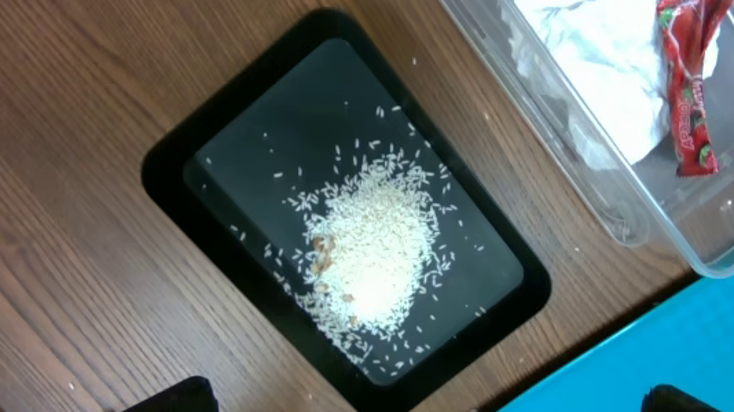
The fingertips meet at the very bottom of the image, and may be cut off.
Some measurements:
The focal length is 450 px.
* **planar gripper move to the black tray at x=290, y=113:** Left 11.0 cm / up 1.3 cm
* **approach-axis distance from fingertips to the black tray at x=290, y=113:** 28.1 cm
